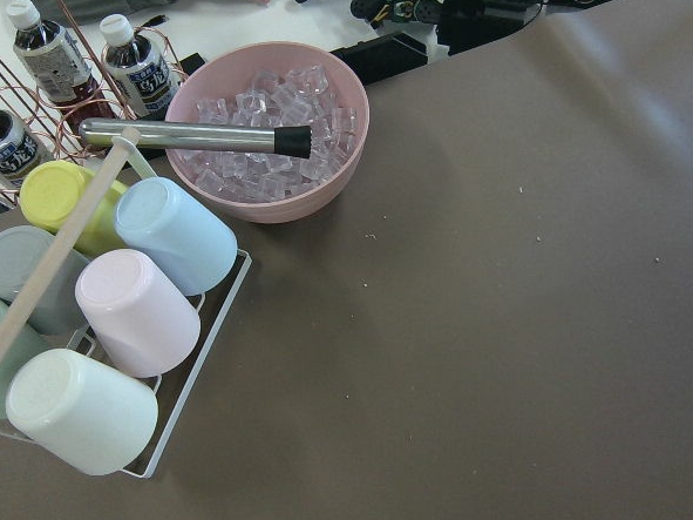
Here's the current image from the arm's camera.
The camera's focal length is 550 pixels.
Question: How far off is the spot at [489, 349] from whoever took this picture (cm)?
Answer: about 51 centimeters

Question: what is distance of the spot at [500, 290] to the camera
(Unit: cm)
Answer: about 54 centimeters

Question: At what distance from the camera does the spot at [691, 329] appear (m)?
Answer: about 0.51 meters

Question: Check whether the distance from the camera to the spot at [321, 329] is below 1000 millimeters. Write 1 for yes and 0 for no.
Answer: 1

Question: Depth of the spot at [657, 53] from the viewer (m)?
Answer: about 0.65 meters

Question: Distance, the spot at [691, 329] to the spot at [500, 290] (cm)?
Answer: about 18 centimeters

